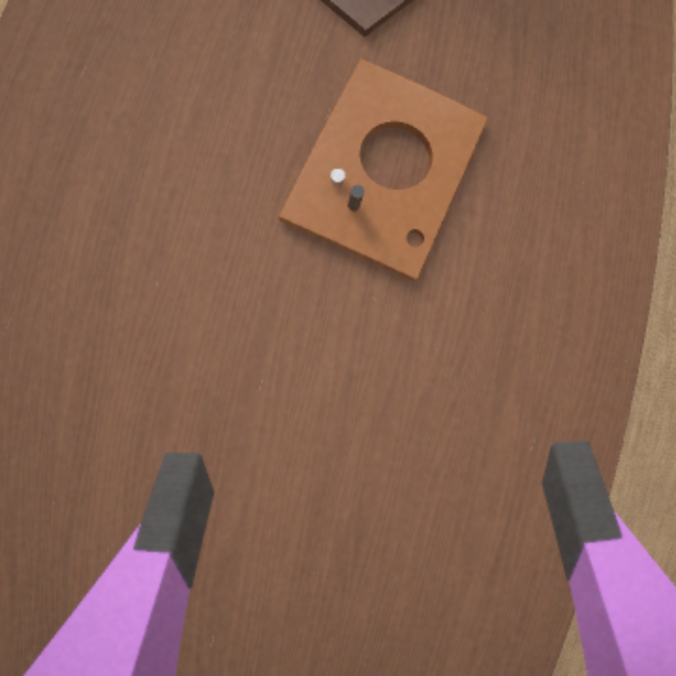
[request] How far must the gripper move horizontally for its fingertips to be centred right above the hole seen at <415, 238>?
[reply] 108 mm.
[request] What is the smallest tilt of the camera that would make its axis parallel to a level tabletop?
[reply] 88°.
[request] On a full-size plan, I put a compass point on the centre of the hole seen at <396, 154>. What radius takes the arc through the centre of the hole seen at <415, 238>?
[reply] 57 mm.
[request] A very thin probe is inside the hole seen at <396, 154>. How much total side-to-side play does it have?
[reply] 48 mm.
